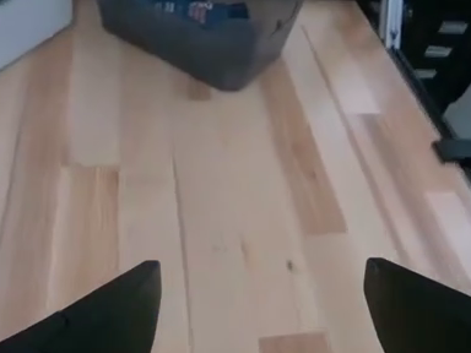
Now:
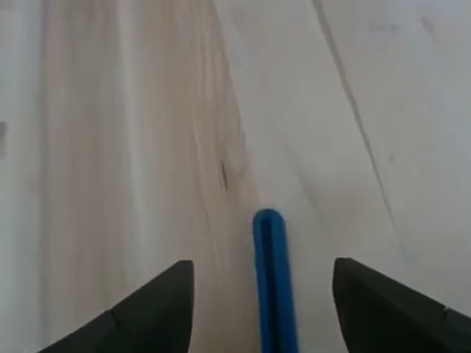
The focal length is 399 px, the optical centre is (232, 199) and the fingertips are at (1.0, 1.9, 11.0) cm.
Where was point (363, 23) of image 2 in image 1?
[207, 243]
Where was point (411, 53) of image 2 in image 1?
[230, 269]
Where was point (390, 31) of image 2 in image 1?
[222, 250]
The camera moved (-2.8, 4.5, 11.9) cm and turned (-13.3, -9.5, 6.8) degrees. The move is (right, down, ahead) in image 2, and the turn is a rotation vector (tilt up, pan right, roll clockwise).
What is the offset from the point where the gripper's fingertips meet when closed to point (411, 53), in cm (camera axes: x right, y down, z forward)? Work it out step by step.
Same point in image 1: (230, 269)
Lens distortion: small
Corrected for the turn = (230, 269) rotated by (13.3, 9.5, -6.8) degrees = (299, 172)
Parallax in y = 172 - 53 = 119 px
Pixels from centre = 172 - 199 = -27 px
Depth = (focal length * move down - pixels from centre * move ahead) / parallax = (399 * 4.5 - (-27) * 11.9) / 119 = (1795.5 - (-321.3)) / 119 = 2116.8 / 119 = 17.8 cm
Right of the camera = (x - centre x) * depth / focal length = (411 - 232) * 17.8 / 399 = 8.0 cm
Down from the camera = (y - centre y) * depth / focal length = (53 - 199) * 17.8 / 399 = -6.5 cm
Offset = (right, down, depth) - fingertips = (8.0, -6.5, 17.8) - (1.0, 1.9, 11.0) = (7.0, -8.4, 6.8) cm
Between the fingers? no
